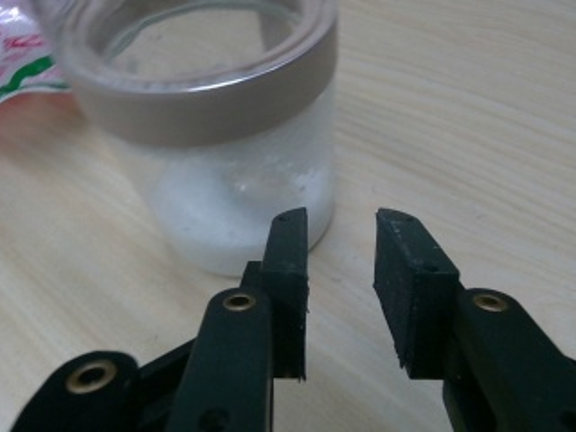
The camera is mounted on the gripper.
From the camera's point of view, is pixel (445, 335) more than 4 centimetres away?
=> Yes
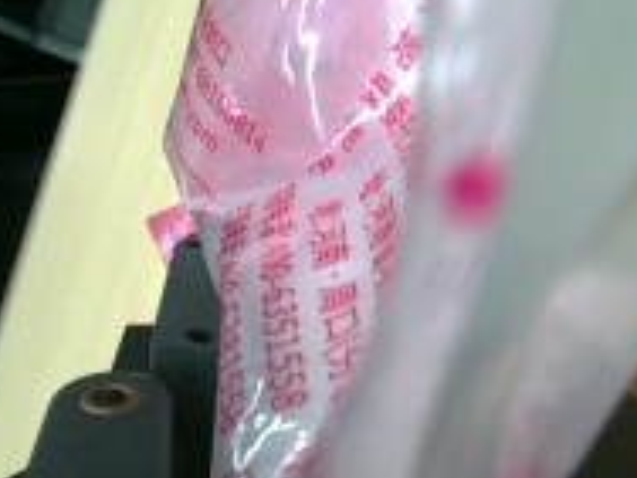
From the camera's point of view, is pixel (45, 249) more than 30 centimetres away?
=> Yes
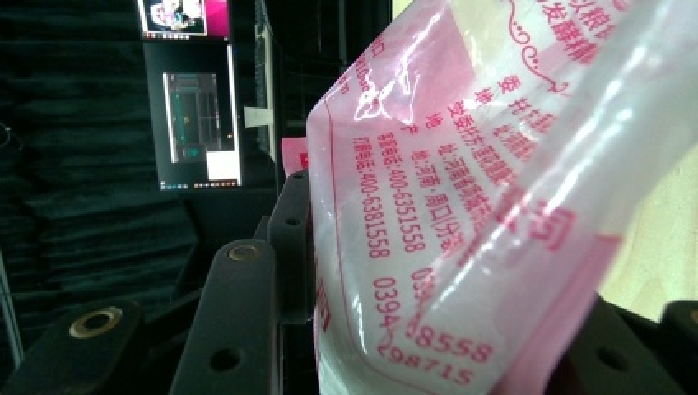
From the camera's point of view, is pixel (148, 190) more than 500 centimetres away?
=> No
